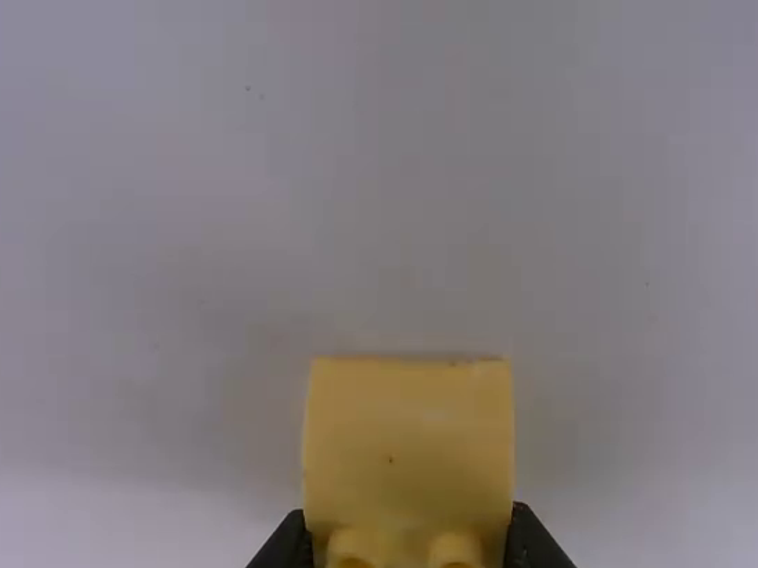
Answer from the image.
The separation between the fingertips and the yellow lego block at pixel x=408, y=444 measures 2 cm.
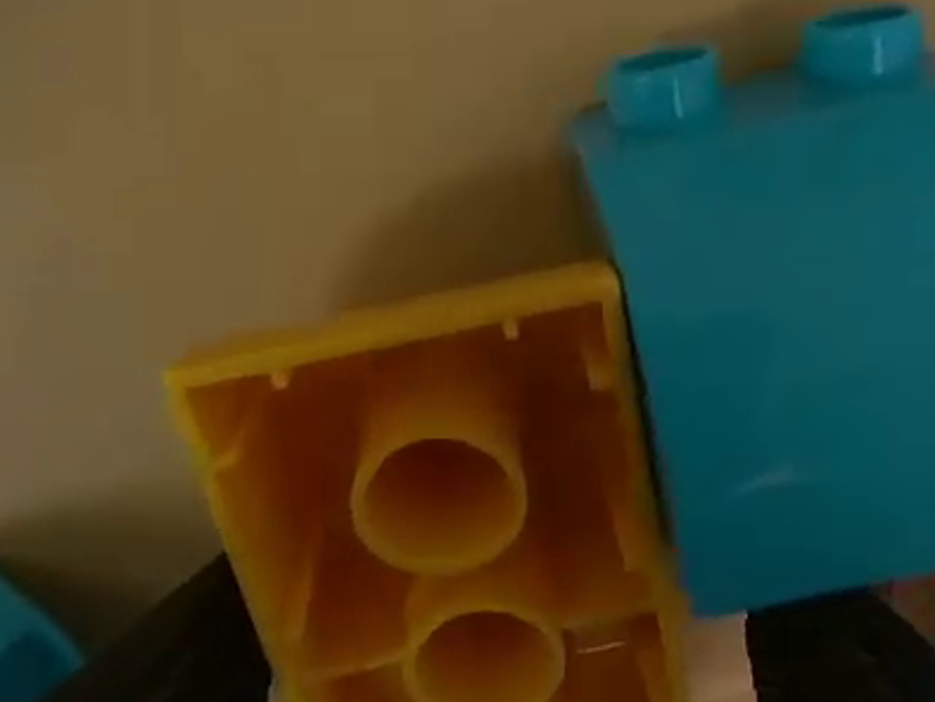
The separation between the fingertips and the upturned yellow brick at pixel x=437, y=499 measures 3 cm.
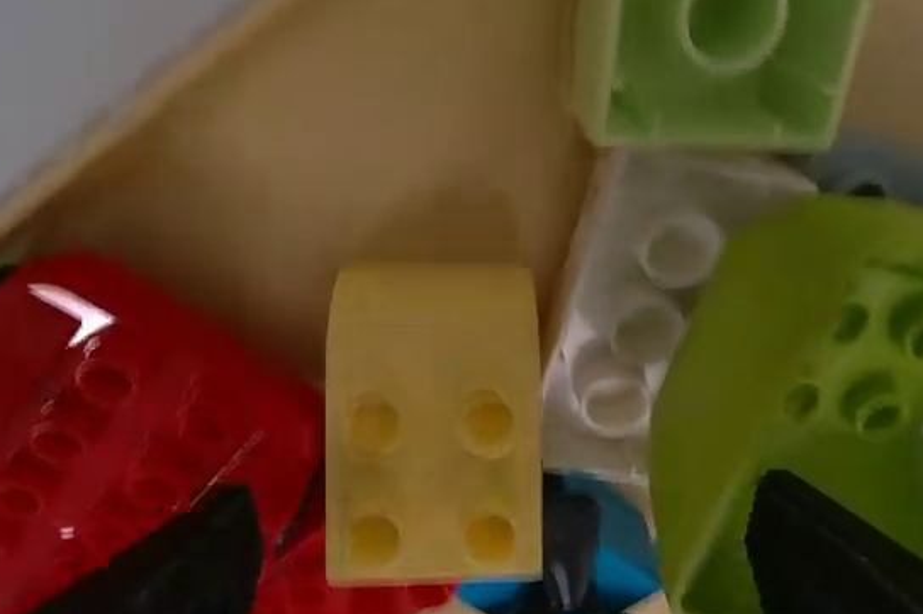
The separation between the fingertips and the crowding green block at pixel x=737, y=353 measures 4 cm.
